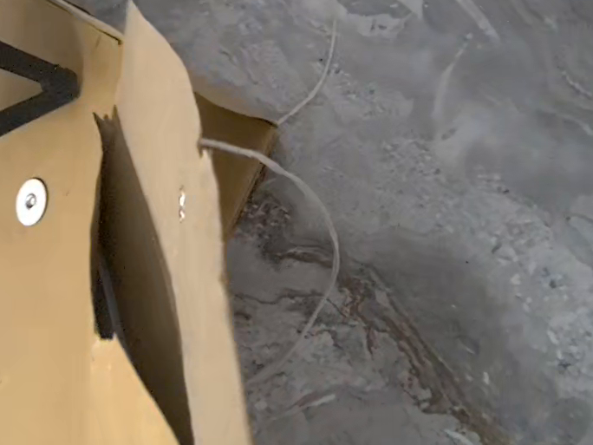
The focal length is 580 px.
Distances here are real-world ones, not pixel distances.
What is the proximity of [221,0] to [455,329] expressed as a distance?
169 mm

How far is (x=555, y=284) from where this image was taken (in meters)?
0.196

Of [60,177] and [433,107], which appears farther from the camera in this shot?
[60,177]

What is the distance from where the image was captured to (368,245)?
0.728ft

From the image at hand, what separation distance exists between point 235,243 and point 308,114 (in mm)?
59

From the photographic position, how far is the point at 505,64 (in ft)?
0.692

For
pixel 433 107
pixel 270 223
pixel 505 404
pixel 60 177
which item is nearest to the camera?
pixel 505 404

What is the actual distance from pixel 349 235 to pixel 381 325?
1.28 inches

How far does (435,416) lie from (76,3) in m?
0.267

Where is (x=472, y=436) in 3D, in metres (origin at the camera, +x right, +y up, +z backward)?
(0.053, -0.062, -0.200)

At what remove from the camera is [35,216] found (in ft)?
0.973

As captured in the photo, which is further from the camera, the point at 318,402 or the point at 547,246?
the point at 318,402

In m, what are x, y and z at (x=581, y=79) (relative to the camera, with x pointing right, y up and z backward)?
(0.090, 0.044, -0.201)

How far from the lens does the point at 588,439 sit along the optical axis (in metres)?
0.188

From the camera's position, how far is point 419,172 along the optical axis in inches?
8.60

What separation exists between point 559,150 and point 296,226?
94mm

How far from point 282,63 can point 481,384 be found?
137mm

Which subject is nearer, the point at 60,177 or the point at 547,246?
the point at 547,246

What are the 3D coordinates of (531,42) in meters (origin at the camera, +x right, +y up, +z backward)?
(0.078, 0.058, -0.208)

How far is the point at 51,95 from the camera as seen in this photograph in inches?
11.33

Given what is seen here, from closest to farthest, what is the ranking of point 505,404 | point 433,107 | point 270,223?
point 505,404 → point 433,107 → point 270,223

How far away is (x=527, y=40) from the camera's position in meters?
0.209

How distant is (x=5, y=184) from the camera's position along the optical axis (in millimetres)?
312
